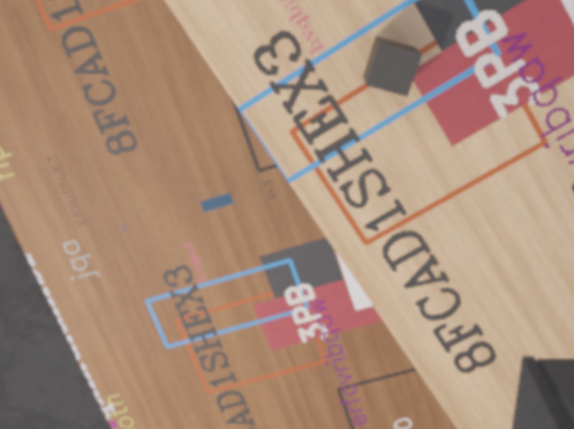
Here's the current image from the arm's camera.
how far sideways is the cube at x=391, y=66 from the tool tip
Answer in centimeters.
Right: 5.8 cm
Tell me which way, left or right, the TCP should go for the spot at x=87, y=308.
Left
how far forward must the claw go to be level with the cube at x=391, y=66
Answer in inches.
9.9 in
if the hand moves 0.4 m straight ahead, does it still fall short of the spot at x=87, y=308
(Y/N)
N
